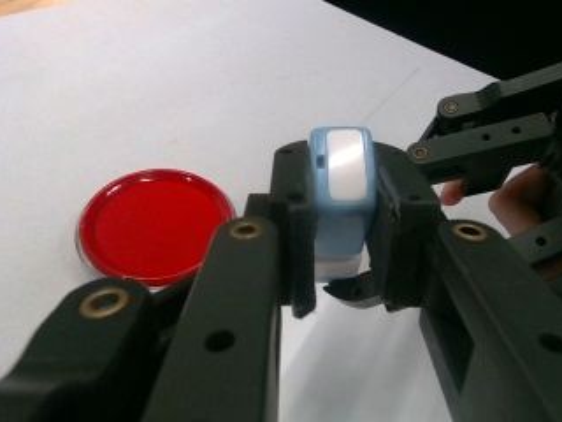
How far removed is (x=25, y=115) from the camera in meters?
0.262

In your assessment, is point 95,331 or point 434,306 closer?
point 95,331

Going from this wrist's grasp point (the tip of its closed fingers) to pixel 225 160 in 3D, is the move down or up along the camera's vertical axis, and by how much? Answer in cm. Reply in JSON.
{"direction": "up", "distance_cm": 2.9}

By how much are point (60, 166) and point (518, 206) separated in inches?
9.84

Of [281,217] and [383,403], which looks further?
[383,403]

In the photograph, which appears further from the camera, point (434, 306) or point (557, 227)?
point (557, 227)

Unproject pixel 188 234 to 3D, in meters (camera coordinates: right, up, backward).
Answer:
(-0.048, -0.012, -0.204)

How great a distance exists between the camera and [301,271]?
0.086 meters

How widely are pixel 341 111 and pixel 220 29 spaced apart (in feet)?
0.528

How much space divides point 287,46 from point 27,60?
0.725 ft

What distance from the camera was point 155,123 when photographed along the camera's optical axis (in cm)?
27.7

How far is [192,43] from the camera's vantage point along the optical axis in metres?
0.358

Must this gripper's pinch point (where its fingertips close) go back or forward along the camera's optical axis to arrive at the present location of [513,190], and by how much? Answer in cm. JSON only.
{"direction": "forward", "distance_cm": 5.5}

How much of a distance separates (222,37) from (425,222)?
0.352m

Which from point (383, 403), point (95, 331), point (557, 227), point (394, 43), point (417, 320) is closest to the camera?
point (95, 331)

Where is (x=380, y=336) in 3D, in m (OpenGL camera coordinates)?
(0.052, -0.065, -0.194)

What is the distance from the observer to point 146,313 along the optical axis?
6.3 cm

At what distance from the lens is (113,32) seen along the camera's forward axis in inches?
13.62

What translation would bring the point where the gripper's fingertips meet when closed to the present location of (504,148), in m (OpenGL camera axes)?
(0.063, 0.017, -0.018)

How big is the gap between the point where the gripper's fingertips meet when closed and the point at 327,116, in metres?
0.224

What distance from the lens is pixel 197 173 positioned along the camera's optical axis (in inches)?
9.89

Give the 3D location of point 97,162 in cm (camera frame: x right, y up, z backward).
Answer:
(-11.3, 3.0, -24.4)

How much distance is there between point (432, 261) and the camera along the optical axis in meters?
0.079

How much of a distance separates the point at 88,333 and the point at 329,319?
15.4 centimetres

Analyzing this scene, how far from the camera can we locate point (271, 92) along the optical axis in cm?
32.8

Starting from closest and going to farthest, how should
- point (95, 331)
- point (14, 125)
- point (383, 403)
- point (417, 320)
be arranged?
point (95, 331), point (383, 403), point (417, 320), point (14, 125)

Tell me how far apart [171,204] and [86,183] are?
5.8 cm
